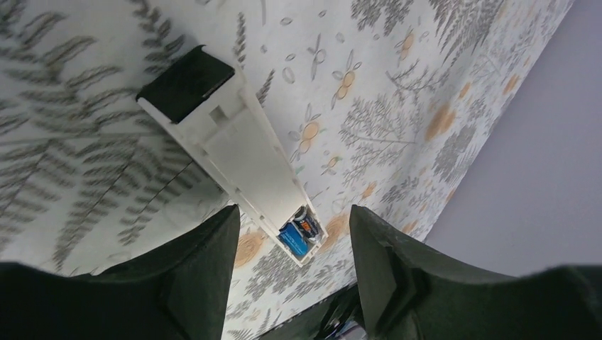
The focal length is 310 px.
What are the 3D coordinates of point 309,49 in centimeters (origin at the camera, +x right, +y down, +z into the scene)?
(0.3, -5.7, 14.0)

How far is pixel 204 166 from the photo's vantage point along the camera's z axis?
3.96 inches

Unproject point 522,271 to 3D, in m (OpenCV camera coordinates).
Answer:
(0.447, 0.201, 0.614)

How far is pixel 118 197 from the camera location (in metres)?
0.110

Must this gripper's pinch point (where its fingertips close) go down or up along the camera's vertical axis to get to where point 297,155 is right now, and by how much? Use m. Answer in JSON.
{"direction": "up", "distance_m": 0.029}

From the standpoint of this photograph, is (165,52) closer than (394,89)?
Yes

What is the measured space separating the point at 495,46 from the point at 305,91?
1.005 ft

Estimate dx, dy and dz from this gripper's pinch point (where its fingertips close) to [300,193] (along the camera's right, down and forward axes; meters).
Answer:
(0.001, -0.009, 0.003)

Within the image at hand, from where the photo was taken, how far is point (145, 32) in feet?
0.294

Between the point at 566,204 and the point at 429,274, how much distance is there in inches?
27.31

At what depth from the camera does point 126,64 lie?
3.57 inches

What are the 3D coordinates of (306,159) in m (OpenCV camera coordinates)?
(0.002, -0.009, 0.184)

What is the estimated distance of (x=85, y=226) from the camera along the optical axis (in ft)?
0.350

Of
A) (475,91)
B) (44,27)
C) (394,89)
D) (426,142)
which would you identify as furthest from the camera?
(475,91)

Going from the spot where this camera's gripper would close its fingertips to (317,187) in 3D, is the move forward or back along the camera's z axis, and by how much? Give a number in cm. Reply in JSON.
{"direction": "forward", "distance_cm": 6.2}

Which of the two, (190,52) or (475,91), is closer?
(190,52)

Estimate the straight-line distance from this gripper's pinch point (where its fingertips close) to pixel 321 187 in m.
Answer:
0.069

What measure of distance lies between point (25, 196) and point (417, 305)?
0.366ft

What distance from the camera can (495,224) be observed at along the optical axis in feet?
2.096

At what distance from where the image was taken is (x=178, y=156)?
12.0 centimetres

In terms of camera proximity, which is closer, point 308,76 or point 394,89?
point 308,76

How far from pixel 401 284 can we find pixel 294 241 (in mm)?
98

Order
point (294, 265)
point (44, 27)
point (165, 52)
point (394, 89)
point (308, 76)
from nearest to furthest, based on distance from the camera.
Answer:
point (44, 27), point (165, 52), point (308, 76), point (394, 89), point (294, 265)

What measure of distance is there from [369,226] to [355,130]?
11.0 cm

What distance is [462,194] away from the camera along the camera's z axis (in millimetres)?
673

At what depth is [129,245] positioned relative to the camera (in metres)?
0.124

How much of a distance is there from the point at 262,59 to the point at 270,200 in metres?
0.060
